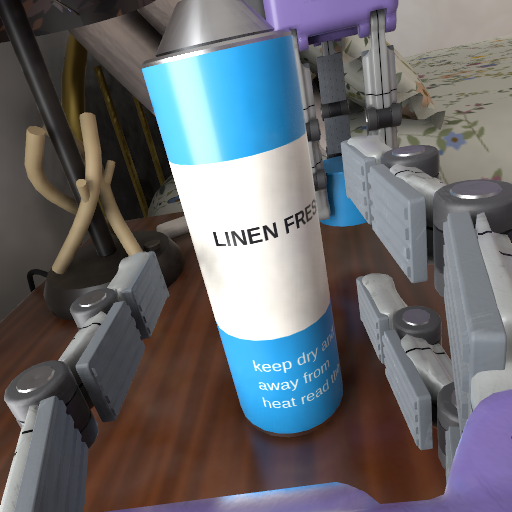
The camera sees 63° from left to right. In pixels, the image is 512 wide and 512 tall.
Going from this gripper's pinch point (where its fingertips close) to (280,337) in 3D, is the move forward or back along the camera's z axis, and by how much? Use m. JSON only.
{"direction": "forward", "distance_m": 0.032}

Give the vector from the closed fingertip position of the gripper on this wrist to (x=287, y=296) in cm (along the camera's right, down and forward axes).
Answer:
(1.3, 0.9, 2.4)

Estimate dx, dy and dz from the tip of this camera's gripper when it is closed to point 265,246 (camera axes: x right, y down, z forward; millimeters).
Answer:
(4, -11, 13)

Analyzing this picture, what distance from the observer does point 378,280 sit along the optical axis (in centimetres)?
15.8

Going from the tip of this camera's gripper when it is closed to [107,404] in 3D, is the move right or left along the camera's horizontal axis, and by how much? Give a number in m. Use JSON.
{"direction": "left", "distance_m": 0.038}

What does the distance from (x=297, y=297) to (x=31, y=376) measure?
0.102 m

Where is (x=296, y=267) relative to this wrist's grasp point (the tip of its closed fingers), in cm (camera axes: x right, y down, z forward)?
(1.7, -0.3, 2.1)

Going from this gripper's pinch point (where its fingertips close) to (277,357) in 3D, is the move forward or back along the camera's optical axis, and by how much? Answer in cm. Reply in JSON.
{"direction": "forward", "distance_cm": 3.6}

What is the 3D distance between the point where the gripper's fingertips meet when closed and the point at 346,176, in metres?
0.047

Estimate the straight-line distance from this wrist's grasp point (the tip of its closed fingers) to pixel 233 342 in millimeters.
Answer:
53

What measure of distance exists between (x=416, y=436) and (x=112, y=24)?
2.058ft

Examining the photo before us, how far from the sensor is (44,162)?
695 mm

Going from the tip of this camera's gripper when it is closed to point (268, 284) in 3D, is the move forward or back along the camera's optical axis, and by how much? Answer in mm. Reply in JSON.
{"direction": "forward", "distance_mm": 20}

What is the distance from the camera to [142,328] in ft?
0.465

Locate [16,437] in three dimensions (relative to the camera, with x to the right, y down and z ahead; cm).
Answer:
(-14.0, 10.6, 24.5)

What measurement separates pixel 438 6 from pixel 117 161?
3.332 metres

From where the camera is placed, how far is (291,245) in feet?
0.537

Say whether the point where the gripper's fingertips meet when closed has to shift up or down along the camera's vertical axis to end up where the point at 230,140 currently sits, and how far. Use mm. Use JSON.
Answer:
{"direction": "up", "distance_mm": 47}

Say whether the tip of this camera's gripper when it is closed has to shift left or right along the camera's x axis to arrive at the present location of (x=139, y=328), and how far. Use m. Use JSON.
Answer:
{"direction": "left", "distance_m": 0.039}

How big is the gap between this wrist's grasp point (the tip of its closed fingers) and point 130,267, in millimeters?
45
